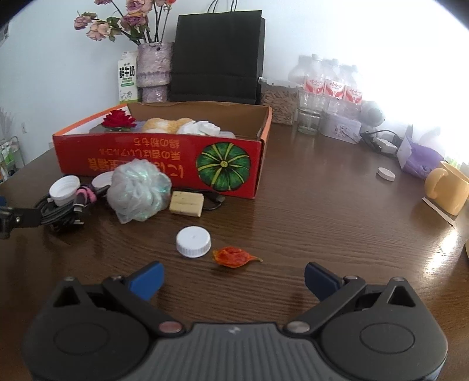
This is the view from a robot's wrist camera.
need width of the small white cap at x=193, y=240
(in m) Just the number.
0.030
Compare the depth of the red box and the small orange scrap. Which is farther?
red box
